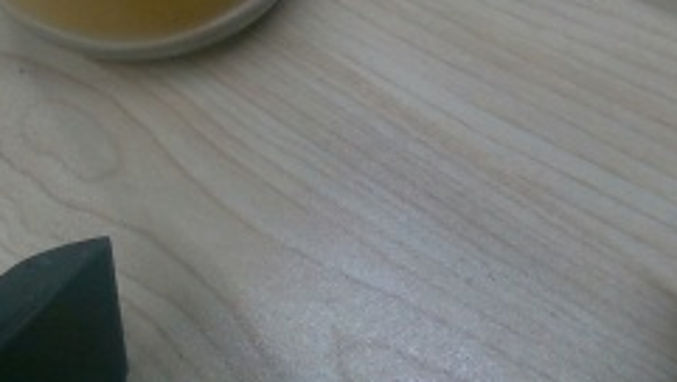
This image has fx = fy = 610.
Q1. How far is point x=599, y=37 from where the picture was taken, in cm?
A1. 16.4 cm

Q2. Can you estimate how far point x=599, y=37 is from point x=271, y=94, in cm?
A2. 8.9 cm

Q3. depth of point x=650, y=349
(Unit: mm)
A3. 122 mm

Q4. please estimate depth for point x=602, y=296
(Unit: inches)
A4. 5.0 in

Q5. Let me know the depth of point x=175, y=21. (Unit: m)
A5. 0.152 m

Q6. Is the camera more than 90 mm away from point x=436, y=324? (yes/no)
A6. yes

